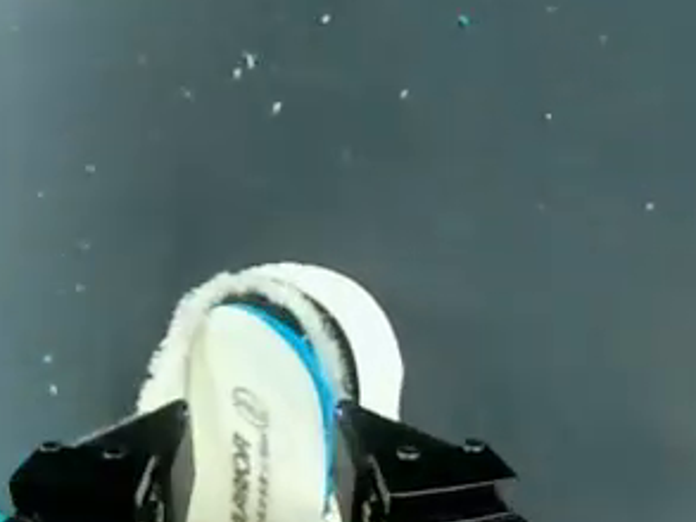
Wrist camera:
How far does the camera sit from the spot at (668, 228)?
Roughly 5.8in.
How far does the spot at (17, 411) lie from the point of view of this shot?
Roughly 9.6in.
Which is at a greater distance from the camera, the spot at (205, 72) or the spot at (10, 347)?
The spot at (10, 347).
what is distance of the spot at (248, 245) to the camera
Roughly 7.6in.
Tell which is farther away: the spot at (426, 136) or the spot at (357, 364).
The spot at (426, 136).
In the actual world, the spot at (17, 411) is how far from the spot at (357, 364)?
Roughly 8.9in.
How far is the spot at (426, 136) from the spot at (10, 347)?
Roughly 9.9in.
